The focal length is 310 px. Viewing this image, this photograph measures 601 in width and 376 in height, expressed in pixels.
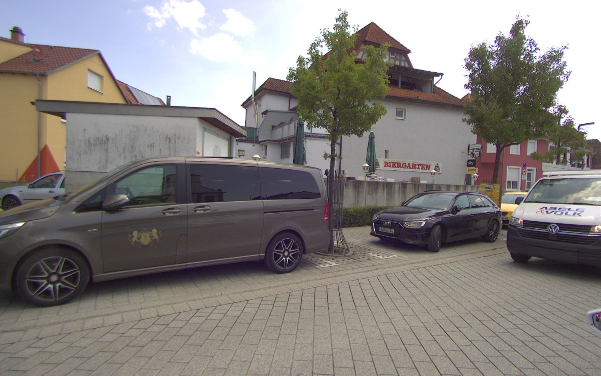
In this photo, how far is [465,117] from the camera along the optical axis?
11.4 m

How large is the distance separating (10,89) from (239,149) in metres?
13.9

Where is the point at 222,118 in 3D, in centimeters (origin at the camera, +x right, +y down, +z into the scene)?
(-267, -226, 1019)

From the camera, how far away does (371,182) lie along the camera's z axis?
43.0 ft

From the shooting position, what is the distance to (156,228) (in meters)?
4.28

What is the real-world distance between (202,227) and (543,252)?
663 centimetres

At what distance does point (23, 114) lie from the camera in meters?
18.2

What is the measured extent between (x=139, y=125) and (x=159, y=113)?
0.62 meters

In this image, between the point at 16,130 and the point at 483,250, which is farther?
the point at 16,130

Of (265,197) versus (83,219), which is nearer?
(83,219)

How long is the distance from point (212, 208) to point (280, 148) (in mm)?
19144

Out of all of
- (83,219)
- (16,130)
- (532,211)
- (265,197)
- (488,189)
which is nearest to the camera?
(83,219)

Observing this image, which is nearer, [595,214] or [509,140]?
[595,214]

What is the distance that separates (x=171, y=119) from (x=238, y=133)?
4.10 m

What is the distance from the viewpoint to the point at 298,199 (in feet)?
18.0

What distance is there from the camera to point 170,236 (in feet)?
14.4

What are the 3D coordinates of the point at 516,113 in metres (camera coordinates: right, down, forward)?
(6.61, -2.29, 9.55)

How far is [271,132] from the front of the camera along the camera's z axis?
80.5 feet

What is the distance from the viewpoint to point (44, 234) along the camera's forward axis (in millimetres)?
3675

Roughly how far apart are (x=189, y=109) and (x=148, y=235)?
18.4 ft

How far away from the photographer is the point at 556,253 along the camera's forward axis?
6130mm

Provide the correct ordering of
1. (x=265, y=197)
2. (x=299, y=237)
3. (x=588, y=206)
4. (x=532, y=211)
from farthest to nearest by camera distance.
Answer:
1. (x=532, y=211)
2. (x=588, y=206)
3. (x=299, y=237)
4. (x=265, y=197)

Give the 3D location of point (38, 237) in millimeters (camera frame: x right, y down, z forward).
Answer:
(-3139, 537, 3657)
